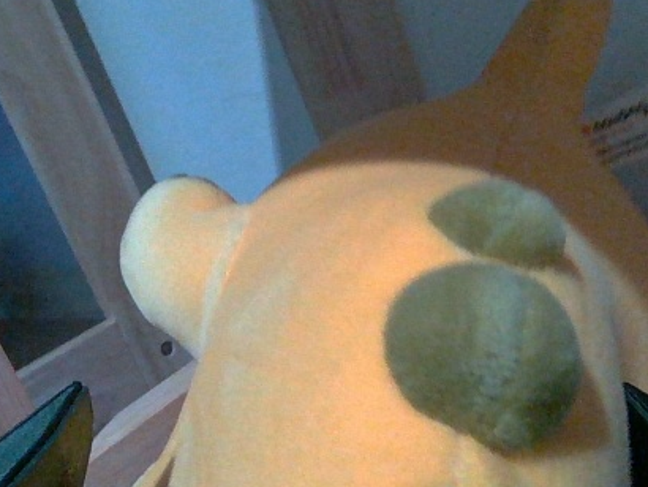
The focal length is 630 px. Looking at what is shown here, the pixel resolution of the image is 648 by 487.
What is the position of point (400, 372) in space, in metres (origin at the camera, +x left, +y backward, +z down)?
(-0.008, -0.068, 0.014)

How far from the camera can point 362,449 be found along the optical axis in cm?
6.5

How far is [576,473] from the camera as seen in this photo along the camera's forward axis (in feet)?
0.232

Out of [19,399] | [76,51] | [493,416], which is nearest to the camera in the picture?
[493,416]

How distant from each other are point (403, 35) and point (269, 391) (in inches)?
10.77

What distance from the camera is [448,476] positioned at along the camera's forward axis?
6.2 cm

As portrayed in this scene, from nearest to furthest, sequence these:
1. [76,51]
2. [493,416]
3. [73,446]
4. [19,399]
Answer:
[493,416]
[73,446]
[19,399]
[76,51]

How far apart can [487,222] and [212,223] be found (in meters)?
0.076

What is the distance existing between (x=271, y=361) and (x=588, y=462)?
3.9 centimetres

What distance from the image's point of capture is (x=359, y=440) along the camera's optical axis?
6.5 cm

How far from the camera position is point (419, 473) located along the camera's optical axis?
0.204 ft

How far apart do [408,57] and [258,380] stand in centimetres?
26.9

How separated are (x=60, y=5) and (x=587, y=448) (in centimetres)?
51.5

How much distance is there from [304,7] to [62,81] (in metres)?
0.295

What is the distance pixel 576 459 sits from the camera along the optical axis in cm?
7.2

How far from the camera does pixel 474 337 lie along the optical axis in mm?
65

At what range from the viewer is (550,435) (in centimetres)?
6.9

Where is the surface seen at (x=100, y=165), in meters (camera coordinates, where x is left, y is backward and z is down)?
(0.185, -0.514, -0.065)

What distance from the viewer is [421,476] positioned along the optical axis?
0.062 metres

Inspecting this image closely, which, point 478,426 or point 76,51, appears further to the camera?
point 76,51

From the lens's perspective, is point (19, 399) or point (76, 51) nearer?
point (19, 399)

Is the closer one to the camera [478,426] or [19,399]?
[478,426]

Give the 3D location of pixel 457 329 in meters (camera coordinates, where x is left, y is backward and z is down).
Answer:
(-0.014, -0.067, 0.009)
